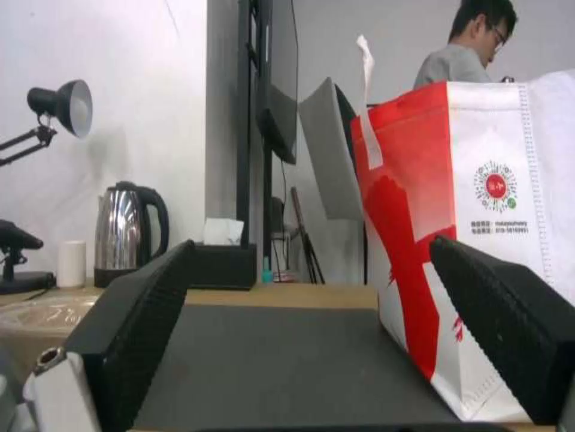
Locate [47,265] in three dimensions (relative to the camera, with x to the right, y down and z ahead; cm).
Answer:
(-85.8, 12.4, 103.4)

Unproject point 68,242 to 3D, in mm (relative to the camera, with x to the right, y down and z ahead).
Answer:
(-624, 51, 826)

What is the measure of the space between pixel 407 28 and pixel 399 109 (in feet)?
10.911

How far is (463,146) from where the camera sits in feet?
1.097

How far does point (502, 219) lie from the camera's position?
31.9 cm

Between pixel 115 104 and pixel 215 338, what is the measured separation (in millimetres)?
797

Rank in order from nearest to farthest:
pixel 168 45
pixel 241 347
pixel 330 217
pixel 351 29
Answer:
pixel 241 347
pixel 168 45
pixel 330 217
pixel 351 29

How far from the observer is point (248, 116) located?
108.8 cm

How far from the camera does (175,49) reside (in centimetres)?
97.0

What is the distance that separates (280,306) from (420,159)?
1.507 feet

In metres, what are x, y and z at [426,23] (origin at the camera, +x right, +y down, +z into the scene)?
(1.459, -1.555, 3.099)

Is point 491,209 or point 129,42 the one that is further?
point 129,42

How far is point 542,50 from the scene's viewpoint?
2947 millimetres

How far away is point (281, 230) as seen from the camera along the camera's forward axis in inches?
86.65

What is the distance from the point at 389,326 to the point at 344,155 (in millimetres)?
1422

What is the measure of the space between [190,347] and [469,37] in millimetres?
1494

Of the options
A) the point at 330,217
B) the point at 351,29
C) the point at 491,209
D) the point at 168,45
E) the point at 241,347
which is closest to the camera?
the point at 491,209

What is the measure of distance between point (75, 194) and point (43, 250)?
19.7 centimetres

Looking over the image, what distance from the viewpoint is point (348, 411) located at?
0.337m

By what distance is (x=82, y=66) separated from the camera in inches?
39.61

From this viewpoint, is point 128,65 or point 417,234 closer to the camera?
point 417,234

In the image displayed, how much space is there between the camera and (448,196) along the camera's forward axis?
33.3 centimetres
